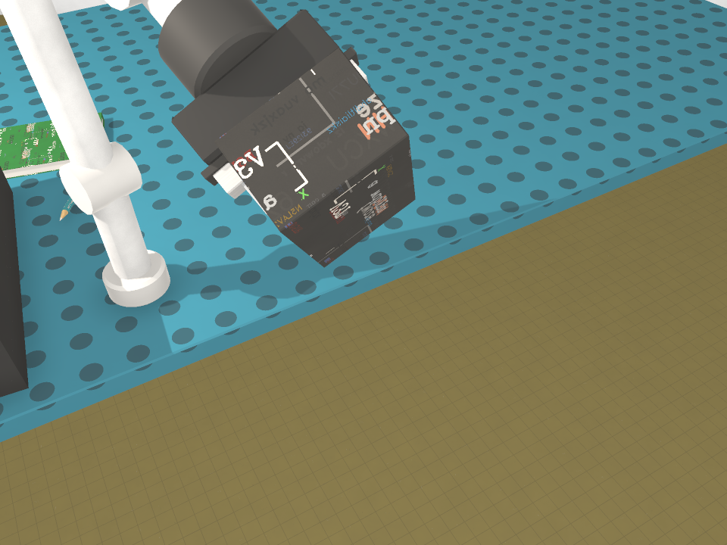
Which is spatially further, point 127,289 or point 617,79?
point 617,79

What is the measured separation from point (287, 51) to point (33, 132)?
2.709 feet

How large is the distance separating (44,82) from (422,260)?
48.3cm

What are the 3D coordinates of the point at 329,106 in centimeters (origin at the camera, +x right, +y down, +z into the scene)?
(-1.9, -9.1, 37.0)

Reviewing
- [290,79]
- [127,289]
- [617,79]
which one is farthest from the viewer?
[617,79]

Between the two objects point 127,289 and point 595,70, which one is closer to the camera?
point 127,289

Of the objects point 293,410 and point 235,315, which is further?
point 293,410

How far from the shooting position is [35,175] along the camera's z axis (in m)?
1.039

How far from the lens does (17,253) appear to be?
2.942 ft

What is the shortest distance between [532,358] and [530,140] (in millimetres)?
793

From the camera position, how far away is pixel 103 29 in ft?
4.734

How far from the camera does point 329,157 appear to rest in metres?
0.366

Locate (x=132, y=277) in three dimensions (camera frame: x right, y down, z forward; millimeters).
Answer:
(-277, 6, 805)

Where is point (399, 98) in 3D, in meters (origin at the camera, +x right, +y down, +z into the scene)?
(0.063, -0.307, 1.183)

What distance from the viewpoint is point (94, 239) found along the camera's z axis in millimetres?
919

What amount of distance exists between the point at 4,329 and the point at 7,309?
0.047m

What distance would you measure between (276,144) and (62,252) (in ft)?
2.100

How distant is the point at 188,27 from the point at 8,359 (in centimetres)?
44.8

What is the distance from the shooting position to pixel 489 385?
165.6cm

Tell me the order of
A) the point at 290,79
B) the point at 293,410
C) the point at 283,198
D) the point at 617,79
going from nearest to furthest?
the point at 283,198, the point at 290,79, the point at 617,79, the point at 293,410

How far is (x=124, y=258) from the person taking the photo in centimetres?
78.4

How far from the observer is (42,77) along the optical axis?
0.643 m

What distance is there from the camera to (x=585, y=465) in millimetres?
1487
